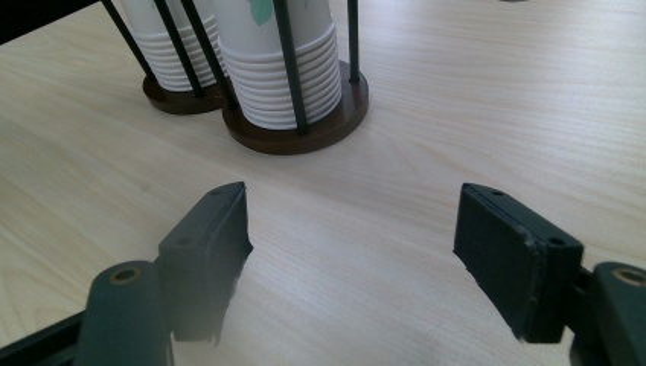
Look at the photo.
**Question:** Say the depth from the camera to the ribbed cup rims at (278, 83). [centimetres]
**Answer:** approximately 19 centimeters

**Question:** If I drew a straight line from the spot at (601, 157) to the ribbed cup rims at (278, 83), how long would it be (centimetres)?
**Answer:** approximately 19 centimeters

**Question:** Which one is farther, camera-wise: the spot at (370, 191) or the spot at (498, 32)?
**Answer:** the spot at (498, 32)

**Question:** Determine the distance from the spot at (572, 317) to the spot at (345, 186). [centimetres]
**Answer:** approximately 14 centimeters

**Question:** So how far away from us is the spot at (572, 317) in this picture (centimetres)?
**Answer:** approximately 7 centimeters

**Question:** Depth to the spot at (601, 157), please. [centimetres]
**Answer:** approximately 18 centimeters

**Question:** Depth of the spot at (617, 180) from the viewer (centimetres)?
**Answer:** approximately 17 centimeters

